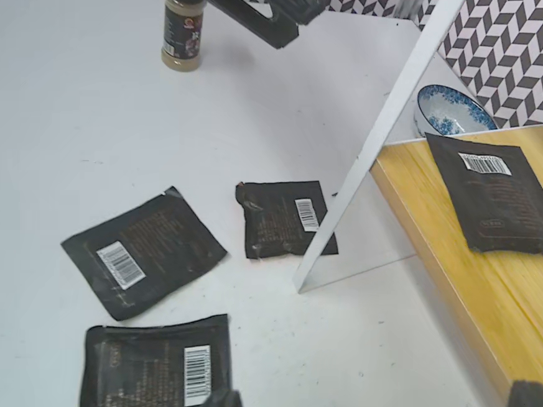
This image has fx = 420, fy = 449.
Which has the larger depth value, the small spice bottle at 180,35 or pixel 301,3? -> small spice bottle at 180,35
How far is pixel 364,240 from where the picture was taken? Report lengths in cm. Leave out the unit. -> 41.7
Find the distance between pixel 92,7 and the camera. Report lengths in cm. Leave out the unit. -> 52.9
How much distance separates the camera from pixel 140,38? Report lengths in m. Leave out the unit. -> 0.514
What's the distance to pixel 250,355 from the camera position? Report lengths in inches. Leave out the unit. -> 12.9
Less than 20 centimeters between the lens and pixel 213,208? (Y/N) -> N
